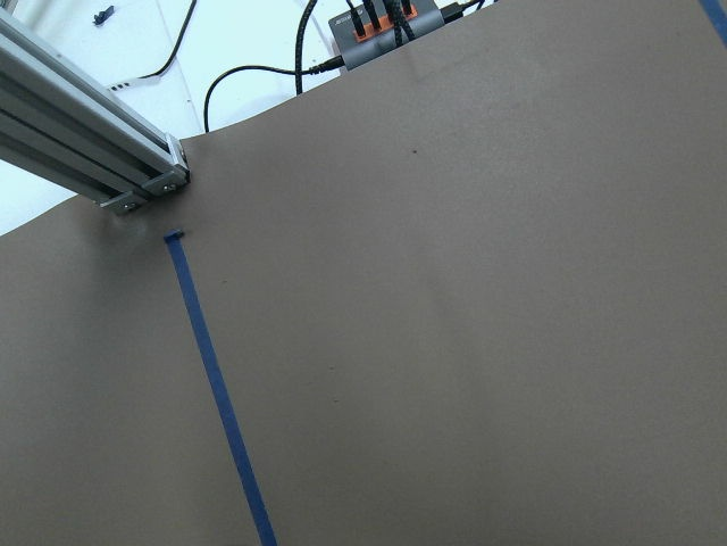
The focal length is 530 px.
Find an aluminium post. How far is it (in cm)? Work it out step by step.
Location: (103, 160)
Edges: (35, 174), (102, 85)
Size in pixels = sqrt((102 - 35)^2 + (174 - 85)^2) = 111 px
Physical size ≈ 6.7 cm
Distance = focal length * physical size / size in pixels = 530 * 6.7 / 111 = 32.0 cm
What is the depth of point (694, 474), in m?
0.301
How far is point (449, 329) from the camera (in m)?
0.340
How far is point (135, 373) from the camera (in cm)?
37.4
